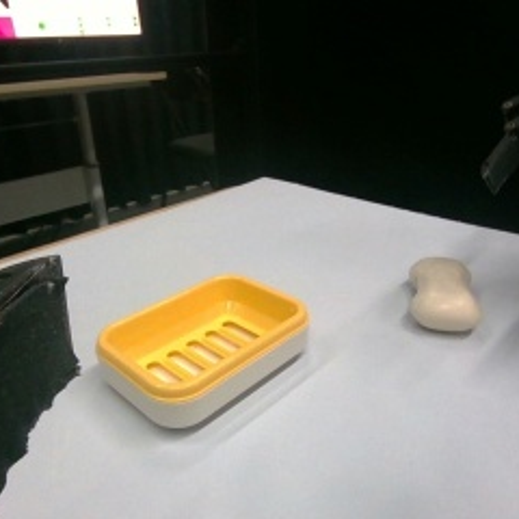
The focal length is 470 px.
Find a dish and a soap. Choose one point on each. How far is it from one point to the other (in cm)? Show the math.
Dish: pixel (202, 349), depth ≈ 33.8 cm
Soap: pixel (444, 295), depth ≈ 35.5 cm
Offset in the image plane ≈ 18.5 cm
Depth offset = 35.5 − 33.8 = 1.7 cm
Straight-line distance = √(offset in the image plane² + depth offset²) = √(18.5² + 1.7²) = 18.6 cm
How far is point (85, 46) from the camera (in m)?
1.83
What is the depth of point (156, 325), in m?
0.34
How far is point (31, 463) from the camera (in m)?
0.26
